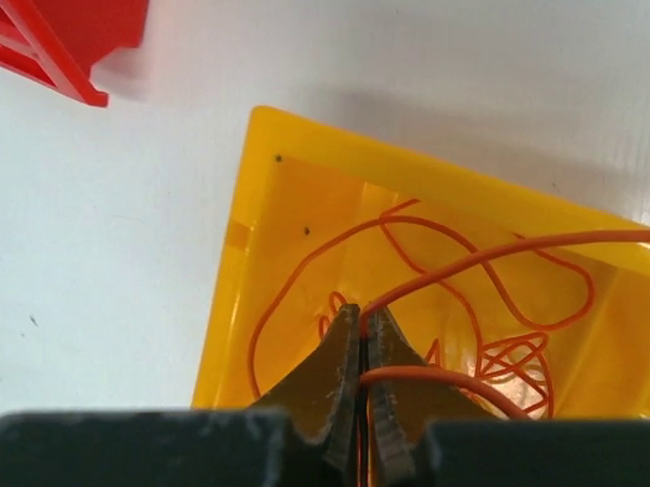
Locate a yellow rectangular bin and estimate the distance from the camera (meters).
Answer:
(234, 281), 0.150 meters

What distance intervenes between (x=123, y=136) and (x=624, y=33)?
210mm

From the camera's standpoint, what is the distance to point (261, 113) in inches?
5.35

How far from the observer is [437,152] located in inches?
7.75

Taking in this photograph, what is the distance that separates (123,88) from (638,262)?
0.223 meters

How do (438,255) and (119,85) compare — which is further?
(119,85)

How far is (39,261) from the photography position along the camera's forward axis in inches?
11.29

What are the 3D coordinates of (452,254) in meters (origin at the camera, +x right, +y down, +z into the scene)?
(0.048, 0.004, 0.198)

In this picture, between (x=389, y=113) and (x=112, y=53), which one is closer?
(x=389, y=113)

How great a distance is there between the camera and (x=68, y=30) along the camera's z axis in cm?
19.7

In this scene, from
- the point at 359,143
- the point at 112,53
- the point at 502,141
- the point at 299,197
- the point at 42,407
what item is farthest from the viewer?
the point at 42,407

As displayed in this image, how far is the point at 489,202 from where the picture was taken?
0.119 m

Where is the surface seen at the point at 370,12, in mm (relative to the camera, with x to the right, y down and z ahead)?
(17, -87, 198)

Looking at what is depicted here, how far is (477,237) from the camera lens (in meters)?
0.192

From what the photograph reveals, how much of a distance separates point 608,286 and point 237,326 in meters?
0.124

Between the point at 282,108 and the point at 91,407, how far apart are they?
0.193m

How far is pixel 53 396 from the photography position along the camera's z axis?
0.301 m

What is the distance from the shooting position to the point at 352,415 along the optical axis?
0.072 m
